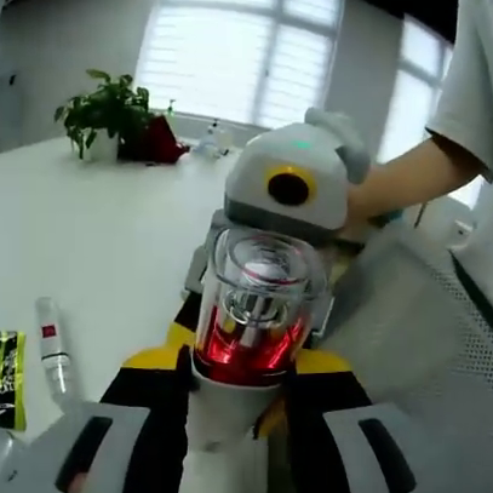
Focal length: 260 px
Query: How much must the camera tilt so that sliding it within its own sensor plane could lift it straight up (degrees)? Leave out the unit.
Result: 28
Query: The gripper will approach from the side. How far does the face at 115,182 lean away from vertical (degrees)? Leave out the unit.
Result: 90
